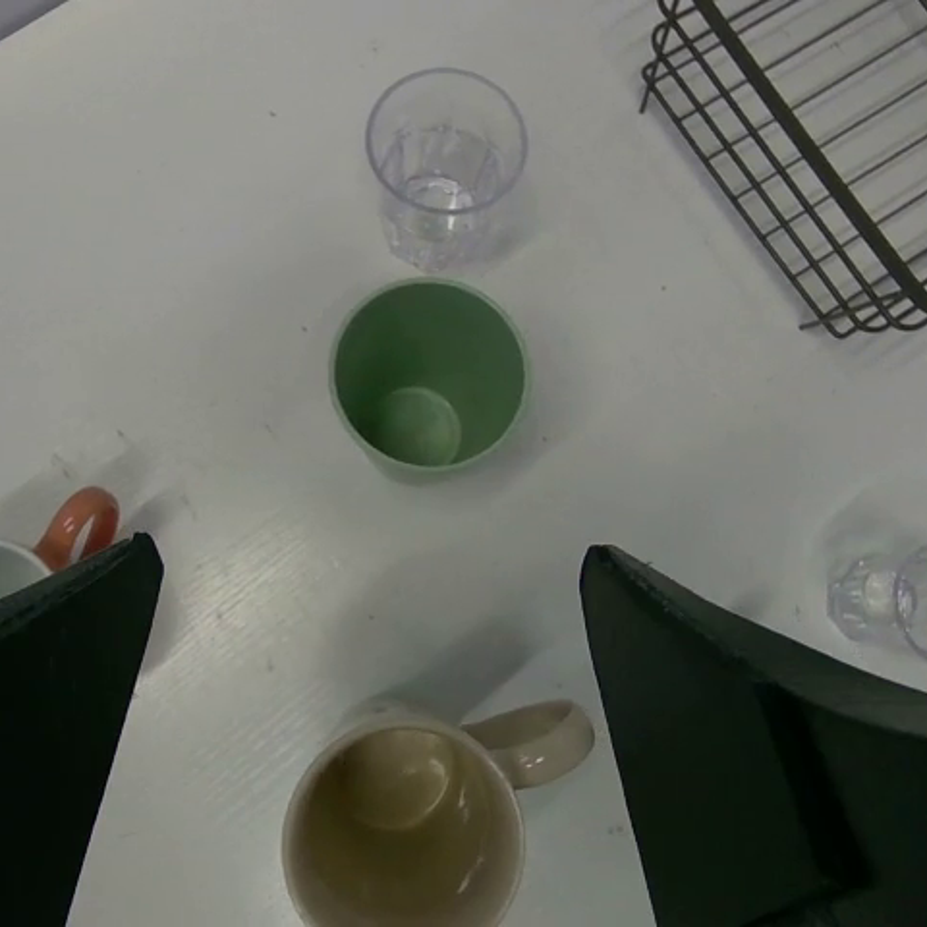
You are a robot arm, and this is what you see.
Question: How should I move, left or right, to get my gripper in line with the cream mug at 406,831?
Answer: right

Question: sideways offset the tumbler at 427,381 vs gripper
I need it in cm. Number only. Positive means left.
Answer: -2.1

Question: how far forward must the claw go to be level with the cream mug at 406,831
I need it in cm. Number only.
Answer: 2.6

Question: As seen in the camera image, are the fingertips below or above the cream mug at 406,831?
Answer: above

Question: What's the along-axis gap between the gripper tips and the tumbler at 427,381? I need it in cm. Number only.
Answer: 24.0

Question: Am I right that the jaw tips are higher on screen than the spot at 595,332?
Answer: no

